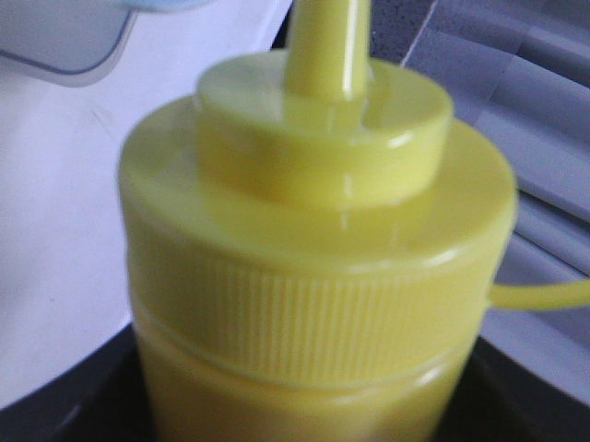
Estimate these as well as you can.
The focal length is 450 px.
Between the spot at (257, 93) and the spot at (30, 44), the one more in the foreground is the spot at (257, 93).
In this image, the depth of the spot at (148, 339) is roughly 67mm.
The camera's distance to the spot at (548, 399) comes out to 66mm.
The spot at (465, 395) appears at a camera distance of 72mm.
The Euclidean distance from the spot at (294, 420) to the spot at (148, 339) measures 24mm.
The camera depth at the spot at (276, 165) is 56mm.
